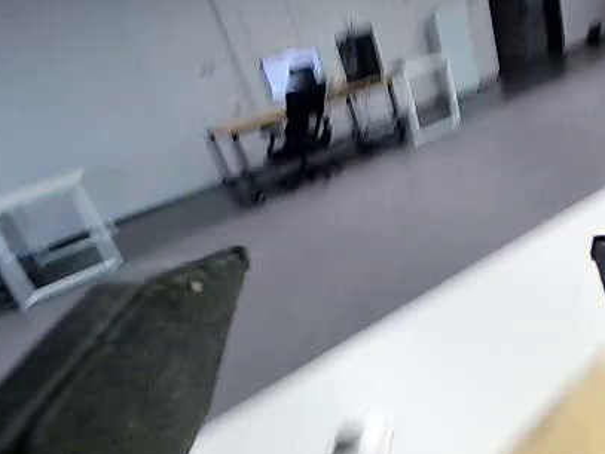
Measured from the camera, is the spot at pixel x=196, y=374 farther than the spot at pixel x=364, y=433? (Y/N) N
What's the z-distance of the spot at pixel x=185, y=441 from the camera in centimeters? approximately 8 cm
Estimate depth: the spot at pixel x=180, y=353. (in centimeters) approximately 8 cm
